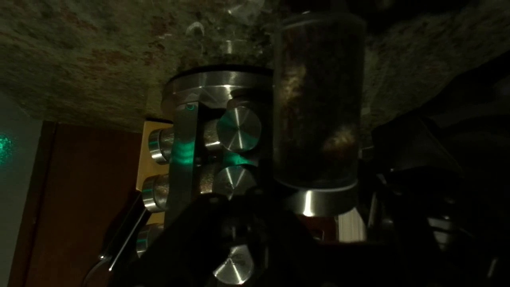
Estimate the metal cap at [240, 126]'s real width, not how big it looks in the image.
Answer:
roughly 44mm
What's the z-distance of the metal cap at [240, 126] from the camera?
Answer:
roughly 277mm
